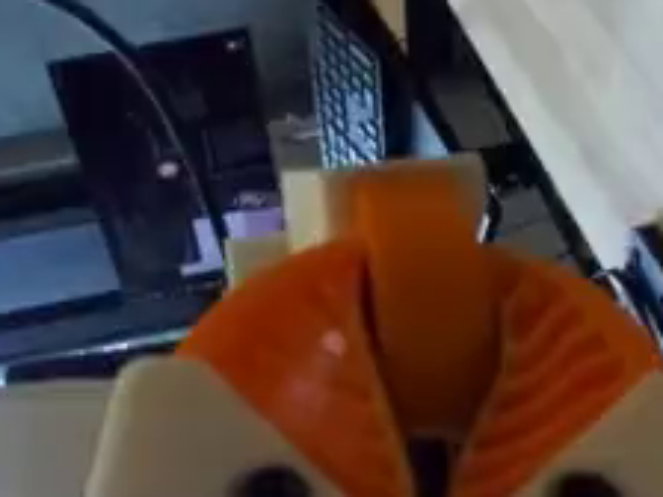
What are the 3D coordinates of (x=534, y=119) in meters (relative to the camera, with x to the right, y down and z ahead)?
(0.123, -0.078, 0.647)

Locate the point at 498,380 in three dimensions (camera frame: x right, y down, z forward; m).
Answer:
(0.026, 0.021, 0.169)

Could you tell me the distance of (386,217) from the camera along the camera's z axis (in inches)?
7.12

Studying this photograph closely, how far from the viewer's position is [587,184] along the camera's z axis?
57.1 centimetres

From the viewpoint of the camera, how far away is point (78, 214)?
12.129 feet

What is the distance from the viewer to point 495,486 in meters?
0.151

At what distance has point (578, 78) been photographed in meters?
0.554

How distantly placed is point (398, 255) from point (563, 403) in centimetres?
3.6

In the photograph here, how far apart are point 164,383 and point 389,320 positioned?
1.50 inches

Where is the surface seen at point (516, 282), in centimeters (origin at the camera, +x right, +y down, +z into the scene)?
(3.1, 0.6, 17.9)

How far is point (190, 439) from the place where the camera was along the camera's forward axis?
0.496 feet

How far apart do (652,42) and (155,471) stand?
1.199 ft

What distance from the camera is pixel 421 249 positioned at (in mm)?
178

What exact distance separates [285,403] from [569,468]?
4.2 centimetres

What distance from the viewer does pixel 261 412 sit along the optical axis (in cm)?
15.8

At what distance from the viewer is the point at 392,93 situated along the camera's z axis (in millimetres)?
943
